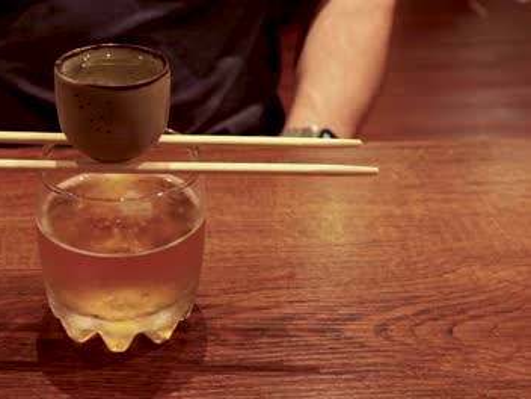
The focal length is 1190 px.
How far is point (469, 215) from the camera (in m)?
0.654
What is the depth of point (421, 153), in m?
0.720
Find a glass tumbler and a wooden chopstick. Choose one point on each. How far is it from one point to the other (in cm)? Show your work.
Glass tumbler: at (121, 248), depth ~ 53.2 cm
Wooden chopstick: at (133, 168), depth ~ 52.0 cm
Gap in the image plane ~ 3.6 cm
Depth gap = 53.2 - 52.0 = 1.2 cm
Straight-line distance = sqrt(gap in the image plane**2 + depth gap**2) = sqrt(3.6**2 + 1.2**2) = 3.8 cm
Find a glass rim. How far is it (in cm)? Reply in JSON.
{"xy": [119, 200], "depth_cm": 51.9}
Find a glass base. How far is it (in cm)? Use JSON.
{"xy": [125, 327], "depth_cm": 54.7}
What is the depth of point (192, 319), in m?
0.574
